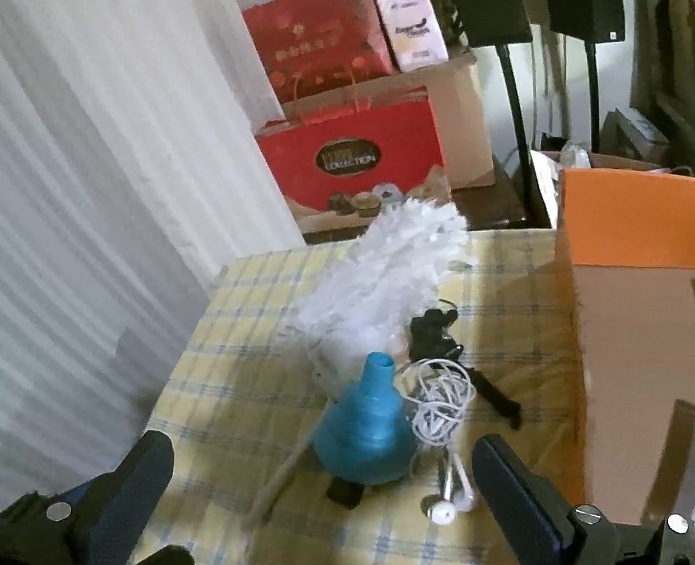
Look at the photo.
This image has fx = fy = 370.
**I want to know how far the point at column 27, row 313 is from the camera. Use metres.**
Estimated at 0.338m.

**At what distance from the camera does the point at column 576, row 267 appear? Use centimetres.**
I'd estimate 28.6cm.

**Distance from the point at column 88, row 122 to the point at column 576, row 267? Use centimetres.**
Close to 49.9cm.

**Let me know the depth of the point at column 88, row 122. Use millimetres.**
Depth: 298mm.

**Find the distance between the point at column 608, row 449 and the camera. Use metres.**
0.176m.

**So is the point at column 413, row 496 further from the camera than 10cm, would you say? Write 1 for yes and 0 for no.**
1

